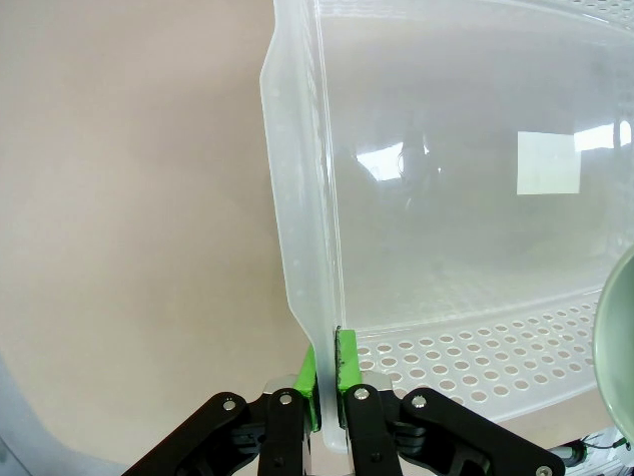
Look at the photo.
| the spot at (55,444) depth (centimeters) | 35.8 |
| lens-to-spot at (355,108) distance (centimeters) | 18.9 |
| which farther the spot at (182,375) or the spot at (372,98) | spot at (182,375) |
| Distance (the spot at (372,98), the spot at (182,375)) (centimeters) | 24.9 |
| Euclidean distance the spot at (55,444) to the spot at (218,182) (centimeters) | 47.7 |
